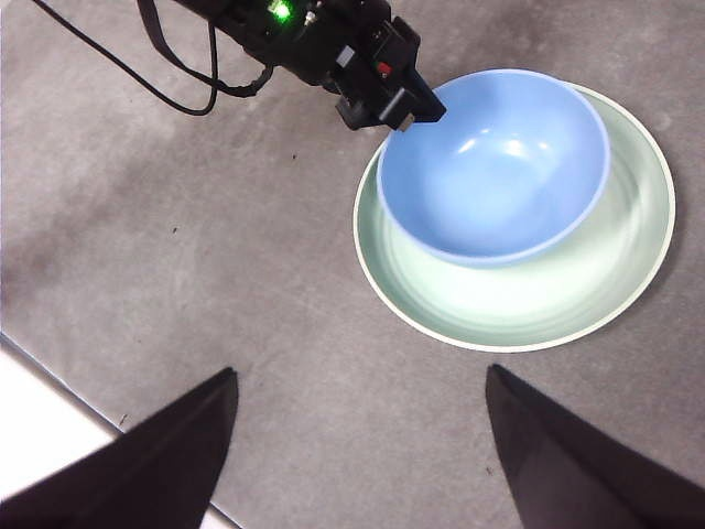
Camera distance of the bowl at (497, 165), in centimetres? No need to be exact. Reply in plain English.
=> The camera sees the bowl at (497, 165) at a depth of 36 cm.
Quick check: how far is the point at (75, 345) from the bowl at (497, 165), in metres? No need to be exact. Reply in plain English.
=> The actual distance between the point at (75, 345) and the bowl at (497, 165) is close to 0.36 m.
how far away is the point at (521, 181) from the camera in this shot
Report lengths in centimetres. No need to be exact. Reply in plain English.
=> In camera coordinates, the point at (521, 181) has a depth of 35 cm.
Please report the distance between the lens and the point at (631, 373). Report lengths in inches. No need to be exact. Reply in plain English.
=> Relative to the camera, the point at (631, 373) sits at a depth of 11 in.
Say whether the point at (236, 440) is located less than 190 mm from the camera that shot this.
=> no
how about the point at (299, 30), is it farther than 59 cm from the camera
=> no
